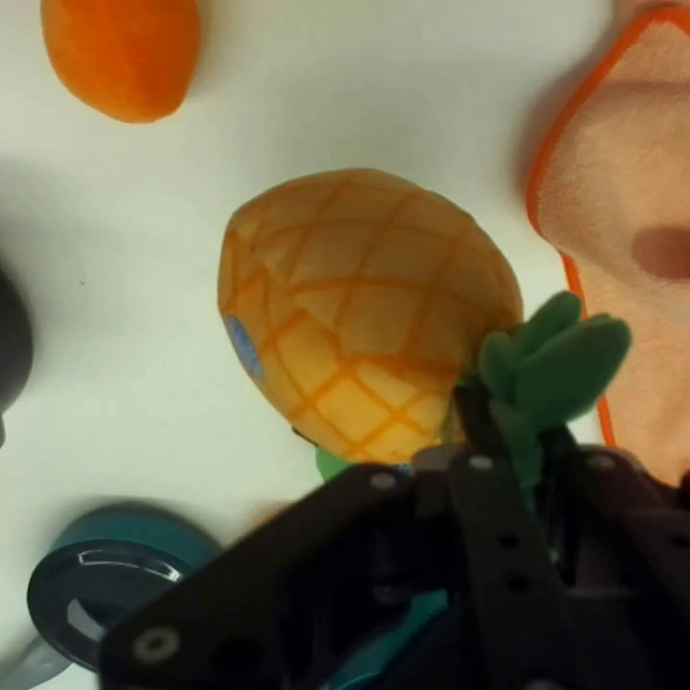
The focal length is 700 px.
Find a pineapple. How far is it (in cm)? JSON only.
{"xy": [367, 288], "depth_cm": 16.9}
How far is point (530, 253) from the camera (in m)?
0.311
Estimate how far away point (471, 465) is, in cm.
12.6
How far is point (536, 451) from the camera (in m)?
0.142
